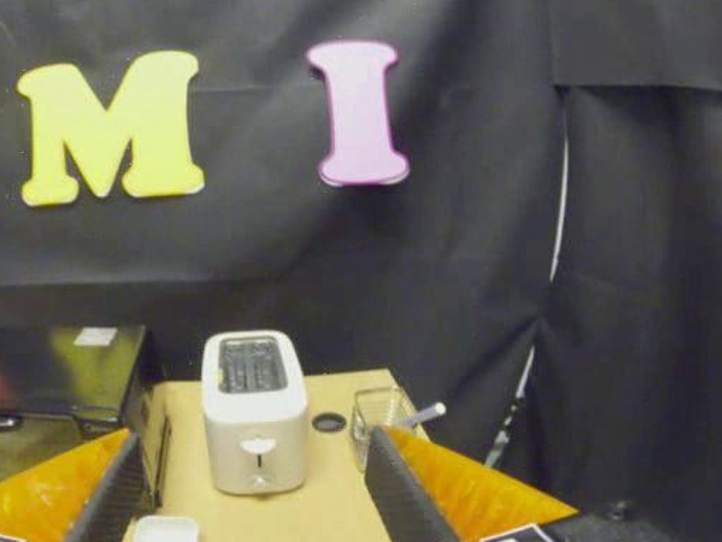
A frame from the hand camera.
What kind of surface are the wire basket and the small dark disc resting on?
A light tan tabletop

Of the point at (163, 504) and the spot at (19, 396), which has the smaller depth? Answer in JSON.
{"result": "spot at (19, 396)"}

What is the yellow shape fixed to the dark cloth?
It is a large yellow letter M.

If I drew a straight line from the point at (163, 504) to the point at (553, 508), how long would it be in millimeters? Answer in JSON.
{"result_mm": 540}

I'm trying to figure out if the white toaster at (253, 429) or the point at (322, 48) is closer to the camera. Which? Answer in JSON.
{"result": "white toaster at (253, 429)"}

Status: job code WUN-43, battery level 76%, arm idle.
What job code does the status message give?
The job code is WUN-43.

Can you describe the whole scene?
A gripper with orange and black fingers faces a light tan table holding a white appliance with slots on top, a small wire basket and a dark boxy appliance to the left. Behind the table hangs a black cloth with two big colourful letters on it.

